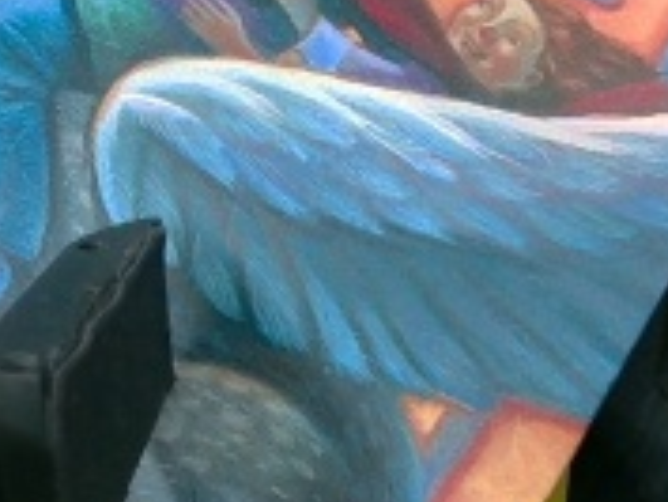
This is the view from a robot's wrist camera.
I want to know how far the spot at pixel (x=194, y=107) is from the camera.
0.105 m
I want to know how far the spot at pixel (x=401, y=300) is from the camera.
0.094 m
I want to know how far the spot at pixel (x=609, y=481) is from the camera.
0.119 m
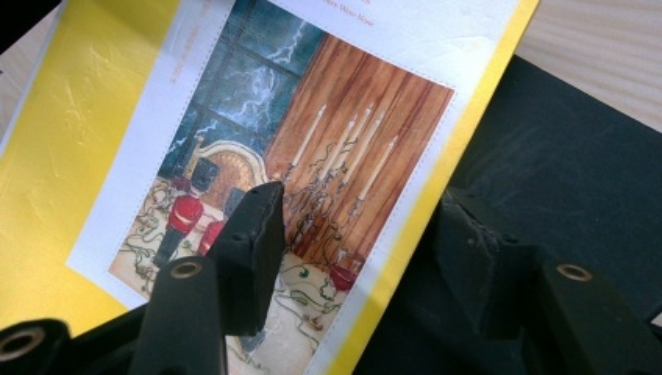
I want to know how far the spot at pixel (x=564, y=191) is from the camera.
0.106 m
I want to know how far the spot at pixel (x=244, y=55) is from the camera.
0.105 m
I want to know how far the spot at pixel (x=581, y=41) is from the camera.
0.166 m
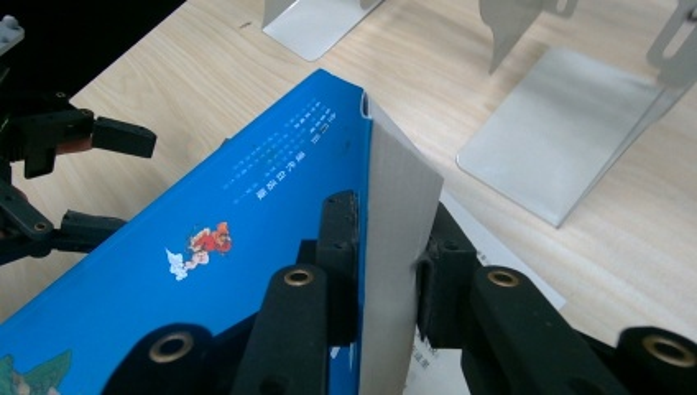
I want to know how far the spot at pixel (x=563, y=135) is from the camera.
0.257 m
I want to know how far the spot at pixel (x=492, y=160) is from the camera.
0.261 m
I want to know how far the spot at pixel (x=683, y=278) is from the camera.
0.206 m
